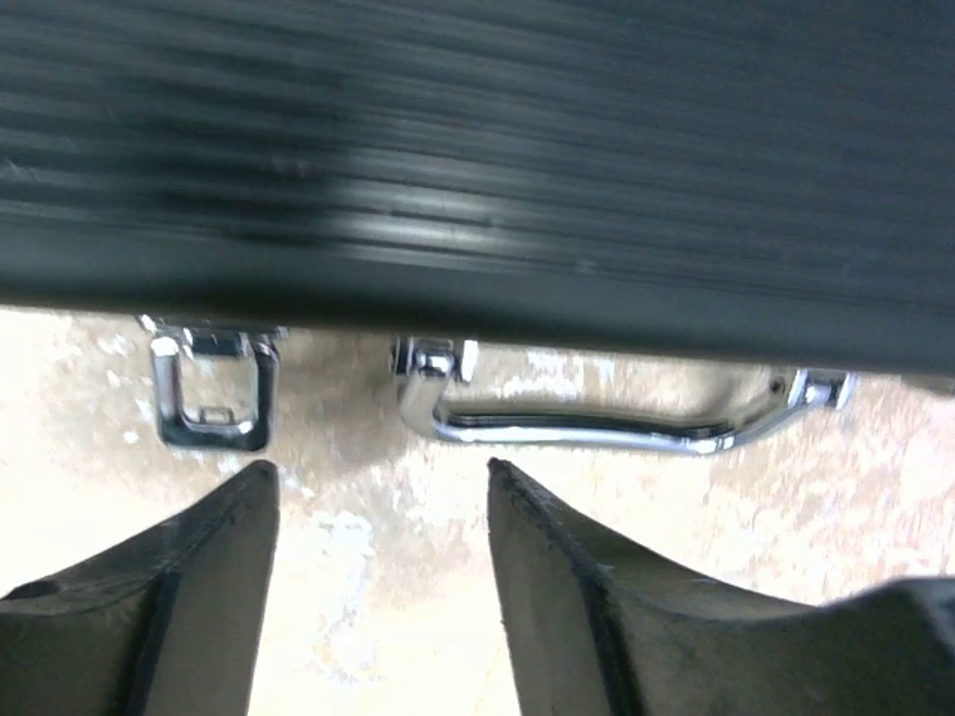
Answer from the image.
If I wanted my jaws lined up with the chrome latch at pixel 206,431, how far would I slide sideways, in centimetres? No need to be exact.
4 centimetres left
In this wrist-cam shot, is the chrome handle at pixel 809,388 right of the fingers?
yes
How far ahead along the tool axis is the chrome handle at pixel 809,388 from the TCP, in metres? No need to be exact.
0.03 metres
